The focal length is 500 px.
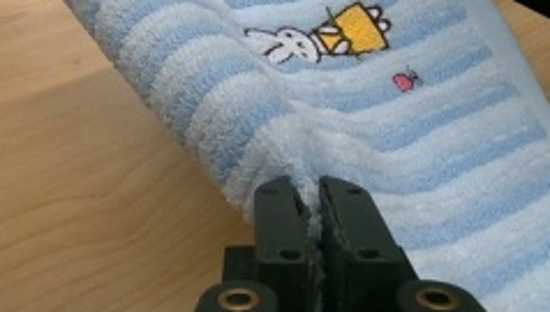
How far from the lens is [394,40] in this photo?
0.192 m

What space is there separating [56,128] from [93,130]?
18 millimetres

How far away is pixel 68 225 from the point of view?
0.208 metres

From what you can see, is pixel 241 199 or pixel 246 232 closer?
pixel 241 199

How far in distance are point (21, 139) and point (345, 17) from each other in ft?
0.531

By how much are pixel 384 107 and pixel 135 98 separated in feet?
0.479

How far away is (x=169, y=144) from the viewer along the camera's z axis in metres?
0.250

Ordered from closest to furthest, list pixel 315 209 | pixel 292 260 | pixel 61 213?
pixel 292 260 < pixel 315 209 < pixel 61 213

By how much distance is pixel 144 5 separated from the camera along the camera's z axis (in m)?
0.150

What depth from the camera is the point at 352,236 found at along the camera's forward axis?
0.085 m

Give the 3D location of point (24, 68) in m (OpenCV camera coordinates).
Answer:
(-0.140, -0.049, 0.277)

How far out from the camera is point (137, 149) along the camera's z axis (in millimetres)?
244

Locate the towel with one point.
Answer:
(410, 88)

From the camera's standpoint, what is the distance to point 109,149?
0.242 m

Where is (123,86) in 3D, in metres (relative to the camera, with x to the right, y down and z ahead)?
(-0.084, -0.038, 0.276)

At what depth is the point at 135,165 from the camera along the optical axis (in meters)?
0.237

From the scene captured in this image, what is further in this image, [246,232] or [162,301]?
[246,232]
